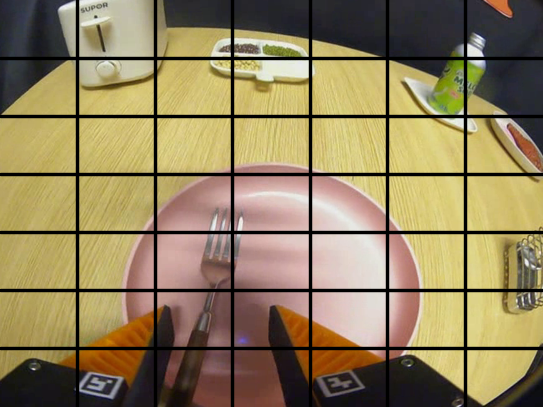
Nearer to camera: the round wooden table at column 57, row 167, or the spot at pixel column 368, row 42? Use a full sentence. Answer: Out of the round wooden table at column 57, row 167 and the spot at pixel column 368, row 42, closest to the camera is the round wooden table at column 57, row 167.
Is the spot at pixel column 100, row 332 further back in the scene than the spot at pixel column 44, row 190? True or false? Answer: false
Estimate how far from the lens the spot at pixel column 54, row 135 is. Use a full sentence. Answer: The z-distance from the camera to the spot at pixel column 54, row 135 is 25.1 centimeters.
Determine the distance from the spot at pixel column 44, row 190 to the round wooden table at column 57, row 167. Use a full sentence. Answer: The estimated distance from the round wooden table at column 57, row 167 to the spot at pixel column 44, row 190 is 3.6 centimeters.
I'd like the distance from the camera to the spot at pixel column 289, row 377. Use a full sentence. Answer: The scene depth at the spot at pixel column 289, row 377 is 8.6 centimeters.
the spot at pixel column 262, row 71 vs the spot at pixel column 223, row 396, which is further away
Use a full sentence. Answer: Ranking the spot at pixel column 262, row 71 and the spot at pixel column 223, row 396 by depth, the farther comes out as the spot at pixel column 262, row 71.
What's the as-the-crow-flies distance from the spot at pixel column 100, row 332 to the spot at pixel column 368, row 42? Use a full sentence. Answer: As the crow flies, the spot at pixel column 100, row 332 to the spot at pixel column 368, row 42 is 83.1 centimeters.
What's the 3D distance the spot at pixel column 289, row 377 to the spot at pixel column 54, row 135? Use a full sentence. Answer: The distance of the spot at pixel column 289, row 377 from the spot at pixel column 54, row 135 is about 36.8 centimeters.
